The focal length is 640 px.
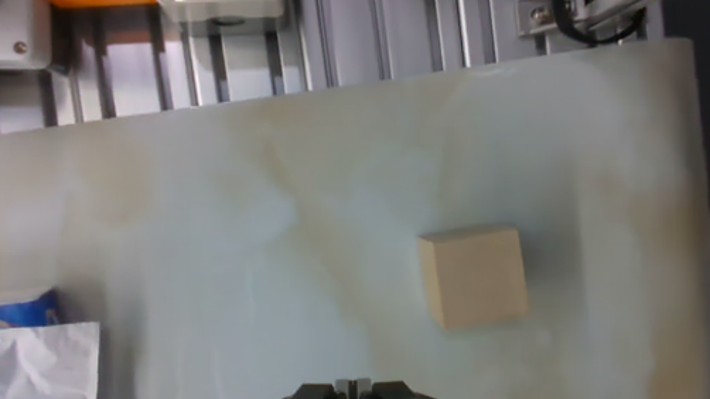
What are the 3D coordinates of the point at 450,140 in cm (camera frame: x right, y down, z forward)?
(7.2, -4.4, 48.0)

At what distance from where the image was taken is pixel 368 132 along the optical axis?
0.47 meters

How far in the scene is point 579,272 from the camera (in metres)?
0.49

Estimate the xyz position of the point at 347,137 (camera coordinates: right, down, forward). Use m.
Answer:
(-0.006, -0.045, 0.473)

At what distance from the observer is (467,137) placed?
482 mm

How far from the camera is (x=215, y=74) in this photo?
46.6cm

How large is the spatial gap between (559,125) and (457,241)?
0.14m

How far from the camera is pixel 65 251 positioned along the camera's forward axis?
17.94 inches

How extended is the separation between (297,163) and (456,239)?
130mm

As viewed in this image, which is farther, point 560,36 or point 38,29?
point 560,36

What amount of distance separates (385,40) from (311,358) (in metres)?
0.24

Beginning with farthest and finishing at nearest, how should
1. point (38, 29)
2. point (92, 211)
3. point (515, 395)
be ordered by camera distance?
1. point (515, 395)
2. point (92, 211)
3. point (38, 29)

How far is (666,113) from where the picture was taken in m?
0.50

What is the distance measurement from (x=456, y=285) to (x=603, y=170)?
0.16m

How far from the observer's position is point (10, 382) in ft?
1.37

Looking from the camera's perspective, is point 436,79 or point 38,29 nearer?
point 38,29

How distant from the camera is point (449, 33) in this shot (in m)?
0.48

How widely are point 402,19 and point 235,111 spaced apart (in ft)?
0.46

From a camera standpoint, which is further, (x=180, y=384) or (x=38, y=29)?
(x=180, y=384)

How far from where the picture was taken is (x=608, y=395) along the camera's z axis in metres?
0.49

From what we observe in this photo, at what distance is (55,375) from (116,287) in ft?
0.23

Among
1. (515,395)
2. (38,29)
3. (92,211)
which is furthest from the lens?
(515,395)

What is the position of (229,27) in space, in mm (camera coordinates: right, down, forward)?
(-85, -117, 442)
